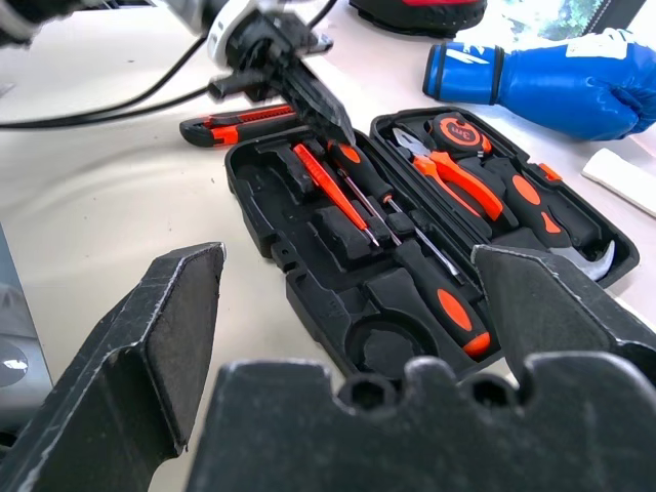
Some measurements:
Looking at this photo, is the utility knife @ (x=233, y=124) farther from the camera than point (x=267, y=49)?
Yes.

